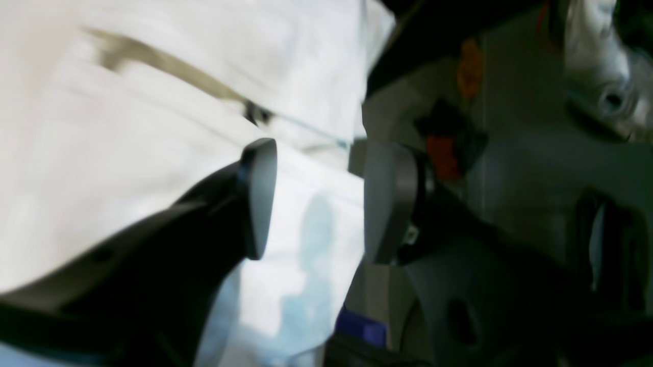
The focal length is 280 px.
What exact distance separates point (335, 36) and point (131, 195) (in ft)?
0.662

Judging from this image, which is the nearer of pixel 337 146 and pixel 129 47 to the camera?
pixel 129 47

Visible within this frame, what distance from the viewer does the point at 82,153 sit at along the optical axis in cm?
14.3

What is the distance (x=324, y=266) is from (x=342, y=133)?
0.112 m

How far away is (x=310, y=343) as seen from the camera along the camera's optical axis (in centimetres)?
21.1

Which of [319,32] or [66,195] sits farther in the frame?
[319,32]

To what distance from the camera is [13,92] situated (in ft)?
0.454

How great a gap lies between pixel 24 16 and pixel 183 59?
8.2 cm

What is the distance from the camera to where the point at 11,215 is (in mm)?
131

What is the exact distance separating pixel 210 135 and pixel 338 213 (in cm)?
11.2

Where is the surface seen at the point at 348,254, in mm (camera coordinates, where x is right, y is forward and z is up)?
(14, 234, -57)

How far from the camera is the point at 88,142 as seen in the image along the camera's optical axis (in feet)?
0.476

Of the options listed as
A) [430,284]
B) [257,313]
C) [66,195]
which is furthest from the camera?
[257,313]

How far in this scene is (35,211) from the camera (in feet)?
0.439

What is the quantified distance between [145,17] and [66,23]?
0.042 m

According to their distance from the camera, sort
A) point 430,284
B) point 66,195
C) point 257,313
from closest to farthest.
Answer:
point 430,284, point 66,195, point 257,313

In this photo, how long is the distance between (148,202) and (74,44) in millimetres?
103

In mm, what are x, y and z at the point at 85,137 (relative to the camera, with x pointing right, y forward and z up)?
(-131, 145, 26)

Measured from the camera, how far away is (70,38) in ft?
0.512

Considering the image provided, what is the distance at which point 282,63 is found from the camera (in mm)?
212

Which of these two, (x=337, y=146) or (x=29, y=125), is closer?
(x=29, y=125)

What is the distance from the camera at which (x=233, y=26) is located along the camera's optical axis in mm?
190

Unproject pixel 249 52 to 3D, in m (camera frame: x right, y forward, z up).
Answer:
(-0.058, 0.193, 0.094)
